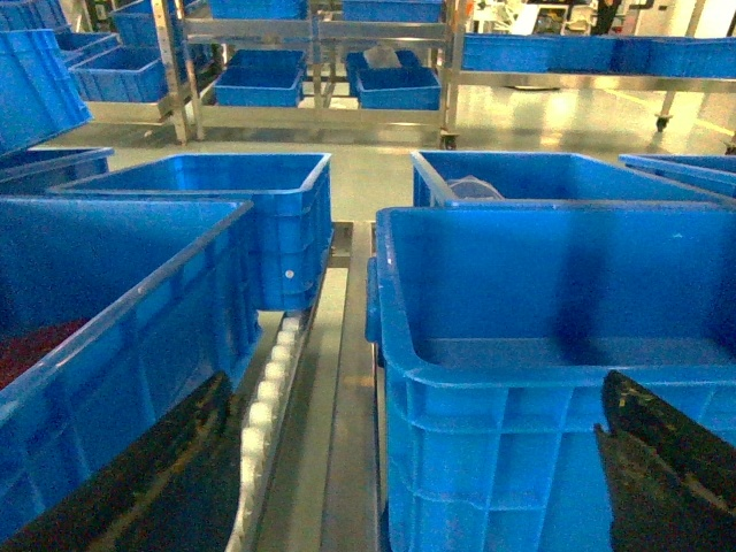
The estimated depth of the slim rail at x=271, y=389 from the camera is 18.6 in.
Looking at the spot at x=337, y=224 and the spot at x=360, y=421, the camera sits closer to the spot at x=360, y=421.
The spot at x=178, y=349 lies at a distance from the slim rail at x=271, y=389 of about 5.7 in.
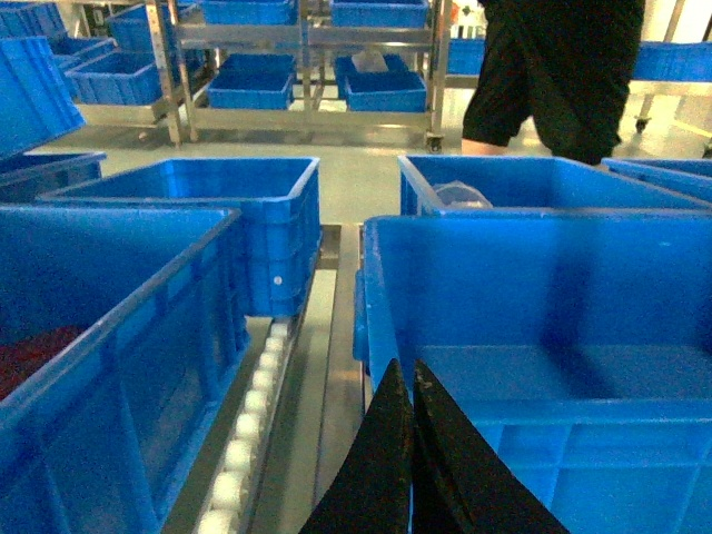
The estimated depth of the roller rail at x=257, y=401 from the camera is 17.7 in.
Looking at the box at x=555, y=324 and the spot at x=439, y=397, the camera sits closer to the spot at x=439, y=397.
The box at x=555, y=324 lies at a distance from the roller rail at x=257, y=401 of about 13.6 in.
